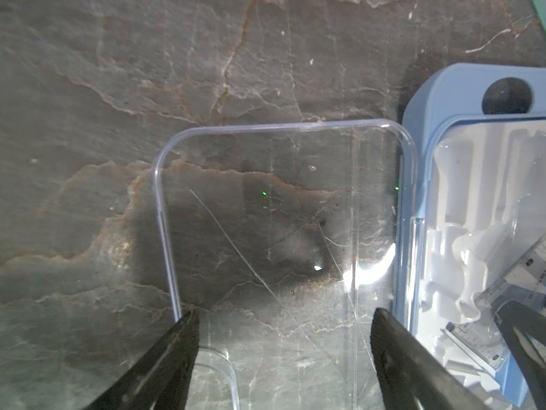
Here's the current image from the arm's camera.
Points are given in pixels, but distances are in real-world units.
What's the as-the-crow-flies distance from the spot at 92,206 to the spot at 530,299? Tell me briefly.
I get 8.5 inches.
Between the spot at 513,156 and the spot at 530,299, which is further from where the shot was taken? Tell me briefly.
That would be the spot at 530,299.
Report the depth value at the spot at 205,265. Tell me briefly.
Roughly 3.8 inches from the viewpoint.
